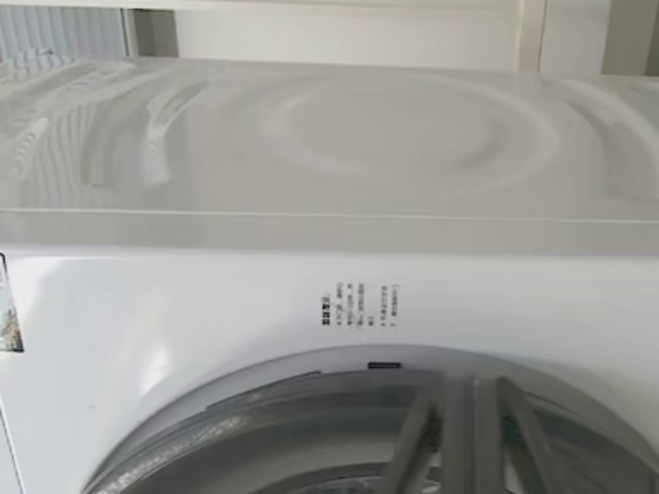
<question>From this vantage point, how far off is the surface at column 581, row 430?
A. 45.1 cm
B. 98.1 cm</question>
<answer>A. 45.1 cm</answer>
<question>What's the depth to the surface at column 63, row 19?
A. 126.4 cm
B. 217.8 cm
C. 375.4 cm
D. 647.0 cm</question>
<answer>A. 126.4 cm</answer>
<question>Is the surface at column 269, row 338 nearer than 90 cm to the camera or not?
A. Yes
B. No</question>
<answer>A. Yes</answer>
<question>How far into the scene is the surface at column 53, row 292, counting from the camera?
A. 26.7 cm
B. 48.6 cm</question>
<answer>B. 48.6 cm</answer>
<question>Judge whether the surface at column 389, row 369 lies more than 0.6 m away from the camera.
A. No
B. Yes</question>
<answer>A. No</answer>
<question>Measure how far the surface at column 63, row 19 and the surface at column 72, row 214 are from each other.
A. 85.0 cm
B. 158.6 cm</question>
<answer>A. 85.0 cm</answer>
